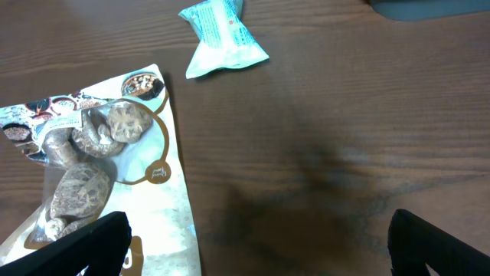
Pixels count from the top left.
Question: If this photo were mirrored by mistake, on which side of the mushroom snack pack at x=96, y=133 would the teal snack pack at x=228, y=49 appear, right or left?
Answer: left

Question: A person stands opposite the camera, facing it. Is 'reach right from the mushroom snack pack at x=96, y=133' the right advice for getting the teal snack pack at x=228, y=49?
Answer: no

